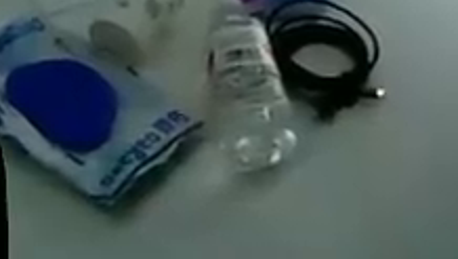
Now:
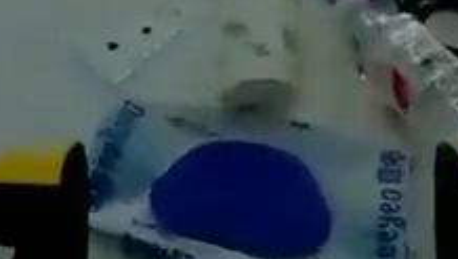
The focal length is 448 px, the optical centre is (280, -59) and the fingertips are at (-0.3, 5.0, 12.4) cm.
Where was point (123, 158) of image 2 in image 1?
[10, 47]
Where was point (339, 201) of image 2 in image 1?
[120, 128]
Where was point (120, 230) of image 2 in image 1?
out of view
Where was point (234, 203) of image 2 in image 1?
[53, 97]
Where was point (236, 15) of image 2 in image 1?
out of view
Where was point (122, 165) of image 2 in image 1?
[7, 50]
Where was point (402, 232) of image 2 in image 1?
[136, 162]
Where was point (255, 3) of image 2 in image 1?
out of view
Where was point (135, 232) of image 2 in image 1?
out of view
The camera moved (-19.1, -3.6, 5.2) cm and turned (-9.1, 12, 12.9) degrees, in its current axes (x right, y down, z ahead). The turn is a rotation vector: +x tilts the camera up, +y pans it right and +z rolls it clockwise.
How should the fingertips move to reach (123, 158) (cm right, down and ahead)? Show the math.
Same point in image 1: (10, 47)
Lens distortion: too large to triangulate
Estimated depth: about 25.5 cm
Right of the camera: about -10.2 cm
Down from the camera: about 14.2 cm
Offset = (right, down, depth) - fingertips = (-10.2, 14.2, 25.5) - (-0.3, 5.0, 12.4) = (-9.9, 9.2, 13.1) cm
Is that point where the fingertips would close? no
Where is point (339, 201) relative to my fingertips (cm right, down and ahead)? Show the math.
Same point in image 1: (120, 128)
Lens distortion: too large to triangulate
Estimated depth: about 24.5 cm
Right of the camera: about 3.7 cm
Down from the camera: about 16.2 cm
Offset = (right, down, depth) - fingertips = (3.7, 16.2, 24.5) - (-0.3, 5.0, 12.4) = (4.0, 11.2, 12.1) cm
Is that point where the fingertips would close? no
